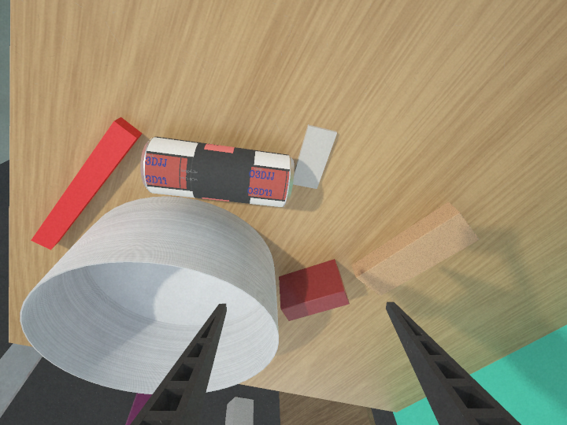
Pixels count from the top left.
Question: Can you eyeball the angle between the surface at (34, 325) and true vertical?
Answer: around 0°

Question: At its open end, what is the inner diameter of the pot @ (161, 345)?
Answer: around 10.0 inches

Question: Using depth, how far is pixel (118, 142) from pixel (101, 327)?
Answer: around 10.5 inches

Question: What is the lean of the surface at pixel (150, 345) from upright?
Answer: around 2°

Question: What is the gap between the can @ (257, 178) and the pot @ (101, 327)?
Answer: around 0.9 inches

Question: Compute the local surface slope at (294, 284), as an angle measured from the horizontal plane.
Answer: around 90°

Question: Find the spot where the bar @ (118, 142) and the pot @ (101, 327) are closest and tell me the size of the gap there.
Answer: around 0.7 inches

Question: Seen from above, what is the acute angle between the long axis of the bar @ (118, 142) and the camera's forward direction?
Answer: around 52°

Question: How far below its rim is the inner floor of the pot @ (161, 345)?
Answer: around 4.0 inches

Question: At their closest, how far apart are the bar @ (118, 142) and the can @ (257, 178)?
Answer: around 0.6 inches

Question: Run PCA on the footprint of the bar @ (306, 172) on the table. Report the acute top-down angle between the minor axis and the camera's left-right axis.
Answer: around 19°

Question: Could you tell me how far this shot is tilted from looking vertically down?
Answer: around 35°

